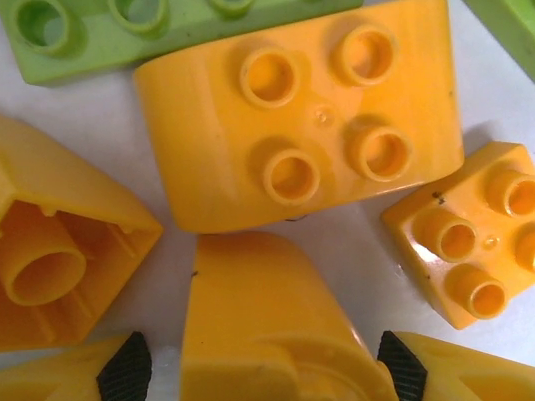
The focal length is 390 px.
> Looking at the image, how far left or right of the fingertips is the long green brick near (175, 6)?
Left by 1.5 centimeters
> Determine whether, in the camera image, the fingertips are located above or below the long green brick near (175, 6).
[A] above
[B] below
B
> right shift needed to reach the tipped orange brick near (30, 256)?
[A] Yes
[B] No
B
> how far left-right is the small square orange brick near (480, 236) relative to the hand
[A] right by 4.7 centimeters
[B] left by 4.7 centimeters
A
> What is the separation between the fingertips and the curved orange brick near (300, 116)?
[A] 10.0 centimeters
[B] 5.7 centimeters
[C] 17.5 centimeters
B
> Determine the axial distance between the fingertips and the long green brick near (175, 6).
0.6 centimeters
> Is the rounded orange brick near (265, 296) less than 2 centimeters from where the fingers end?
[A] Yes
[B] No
B
